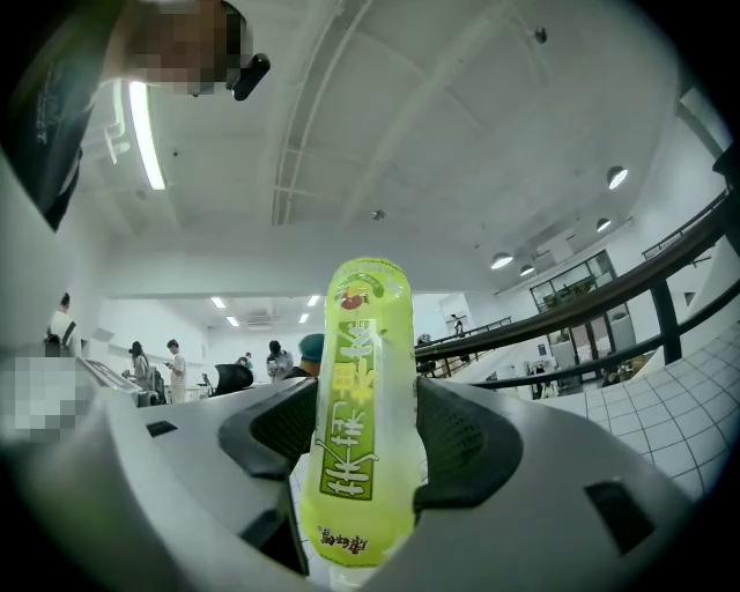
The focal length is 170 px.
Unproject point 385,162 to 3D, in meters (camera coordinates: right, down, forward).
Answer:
(0.298, -1.995, 2.292)

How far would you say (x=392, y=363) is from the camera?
0.09 metres

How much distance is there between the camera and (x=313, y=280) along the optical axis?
2.73 metres

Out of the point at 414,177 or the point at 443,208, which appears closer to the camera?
the point at 414,177

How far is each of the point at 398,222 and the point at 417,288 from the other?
4.814 feet

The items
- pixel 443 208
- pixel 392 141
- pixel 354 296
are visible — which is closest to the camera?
pixel 354 296

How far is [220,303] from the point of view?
364.5cm

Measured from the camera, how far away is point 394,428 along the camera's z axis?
0.07 meters

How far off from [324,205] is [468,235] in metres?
3.58

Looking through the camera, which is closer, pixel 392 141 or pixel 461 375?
pixel 392 141

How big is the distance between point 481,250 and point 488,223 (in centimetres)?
108.3

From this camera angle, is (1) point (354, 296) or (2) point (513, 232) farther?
(2) point (513, 232)

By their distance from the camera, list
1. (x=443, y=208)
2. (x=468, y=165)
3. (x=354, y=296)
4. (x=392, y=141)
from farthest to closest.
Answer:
(x=443, y=208) → (x=468, y=165) → (x=392, y=141) → (x=354, y=296)

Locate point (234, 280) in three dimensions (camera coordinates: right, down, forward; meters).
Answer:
(-1.881, -0.184, 2.148)

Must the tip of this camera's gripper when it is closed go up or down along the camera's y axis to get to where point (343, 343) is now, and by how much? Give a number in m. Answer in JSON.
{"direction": "up", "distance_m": 0.025}

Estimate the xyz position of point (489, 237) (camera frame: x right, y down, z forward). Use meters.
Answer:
(3.408, -1.537, 4.118)

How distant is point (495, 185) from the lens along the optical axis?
2712 mm

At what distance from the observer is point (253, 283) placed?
227.3 centimetres

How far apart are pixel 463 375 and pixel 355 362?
428.2 cm

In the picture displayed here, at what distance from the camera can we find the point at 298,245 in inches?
109.33

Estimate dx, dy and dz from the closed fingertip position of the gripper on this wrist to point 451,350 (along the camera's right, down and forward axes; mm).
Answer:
(438, 238, 701)

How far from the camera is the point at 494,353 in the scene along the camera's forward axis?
4371mm

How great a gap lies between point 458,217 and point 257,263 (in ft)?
13.30

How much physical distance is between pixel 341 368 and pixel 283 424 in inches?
1.52

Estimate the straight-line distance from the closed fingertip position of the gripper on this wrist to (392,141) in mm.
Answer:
2938

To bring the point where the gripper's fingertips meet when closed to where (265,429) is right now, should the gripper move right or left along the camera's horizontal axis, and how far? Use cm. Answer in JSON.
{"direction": "left", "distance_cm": 3.1}

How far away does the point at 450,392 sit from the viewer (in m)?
0.07
